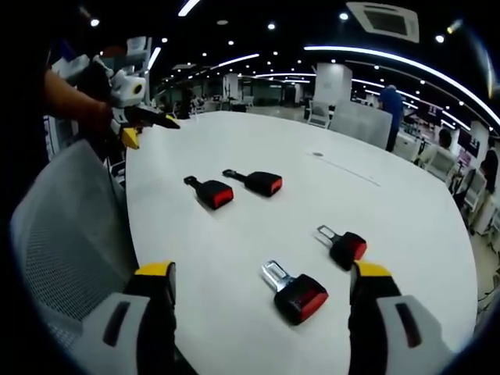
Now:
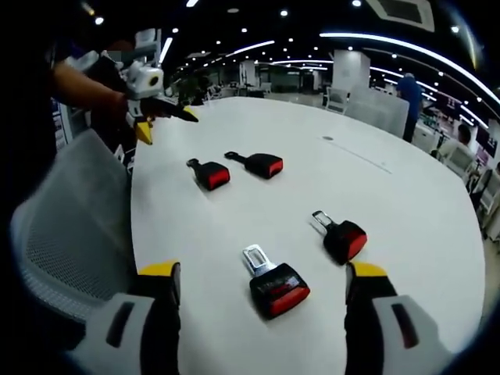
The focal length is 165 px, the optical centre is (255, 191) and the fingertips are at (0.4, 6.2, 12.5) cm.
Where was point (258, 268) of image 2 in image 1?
[279, 281]
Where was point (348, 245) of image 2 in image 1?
[352, 254]
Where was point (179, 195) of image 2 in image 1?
[182, 214]
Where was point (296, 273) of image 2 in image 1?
[316, 282]
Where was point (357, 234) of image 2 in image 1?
[358, 243]
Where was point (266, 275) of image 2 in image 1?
[289, 286]
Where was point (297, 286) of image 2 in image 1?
[318, 293]
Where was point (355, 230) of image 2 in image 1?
[357, 240]
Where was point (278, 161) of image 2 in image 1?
[278, 179]
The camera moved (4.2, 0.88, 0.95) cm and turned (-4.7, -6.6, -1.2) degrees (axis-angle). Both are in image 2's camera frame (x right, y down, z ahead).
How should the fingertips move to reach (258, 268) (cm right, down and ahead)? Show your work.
Same point in image 1: (279, 281)
Lens distortion: large, but it has little effect on this depth
Corrected for the turn = (279, 281) rotated by (4.7, 6.6, 1.2) degrees = (296, 267)
Disparity in x = 296 - 258 = 38 px
Pixels from centre = 296 - 255 = 41 px
Depth = (focal length * move right - pixels from centre * move ahead) / disparity = (165 * 4.2 - 41 * 0.95) / 38 = (693 - 38.95) / 38 = 654.05 / 38 = 17.2 cm
Right of the camera: about 0.4 cm
Down from the camera: about 8.7 cm
From the fingertips = (right, down, depth) - fingertips = (0.4, 8.7, 17.2) - (0.4, 6.2, 12.5) = (0.0, 2.5, 4.7) cm
Between the fingers? no
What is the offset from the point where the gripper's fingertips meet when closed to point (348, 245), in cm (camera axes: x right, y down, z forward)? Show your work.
Same point in image 1: (352, 254)
Lens distortion: too large to triangulate
Estimated depth: about 16.3 cm
Right of the camera: about 10.9 cm
Down from the camera: about 6.3 cm
From the fingertips = (right, down, depth) - fingertips = (10.9, 6.3, 16.3) - (0.4, 6.2, 12.5) = (10.5, 0.1, 3.8) cm
Between the fingers? no
